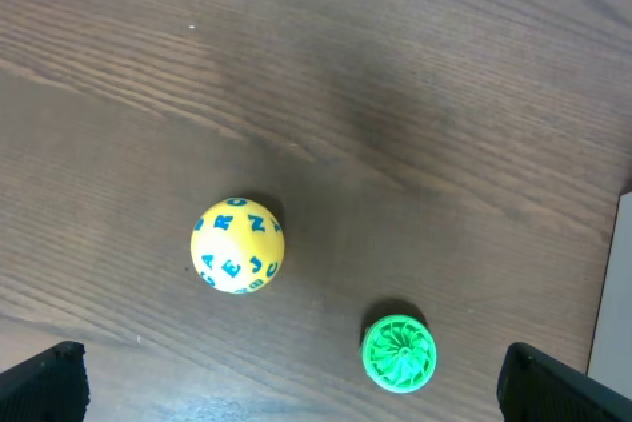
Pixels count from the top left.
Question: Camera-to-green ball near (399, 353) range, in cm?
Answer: Approximately 29.9cm

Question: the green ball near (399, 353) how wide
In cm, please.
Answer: Approximately 5.3cm

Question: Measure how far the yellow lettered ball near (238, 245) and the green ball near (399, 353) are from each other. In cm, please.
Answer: Approximately 13.4cm

